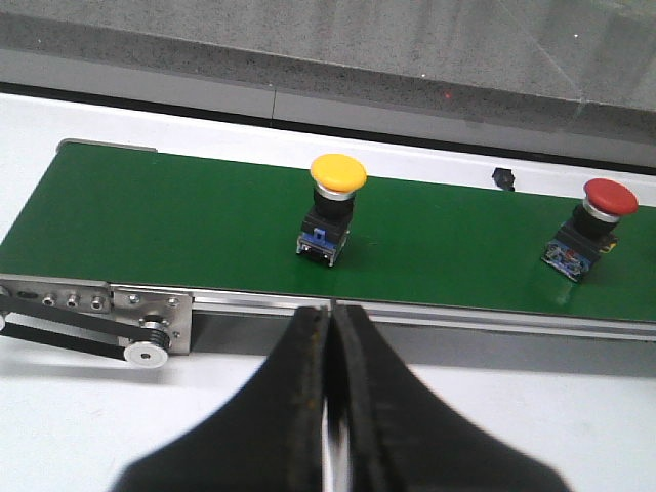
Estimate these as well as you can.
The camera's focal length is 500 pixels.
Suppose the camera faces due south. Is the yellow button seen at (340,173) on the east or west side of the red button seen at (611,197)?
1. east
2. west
1. east
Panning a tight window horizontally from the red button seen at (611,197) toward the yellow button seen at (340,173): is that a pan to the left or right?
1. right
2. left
2. left
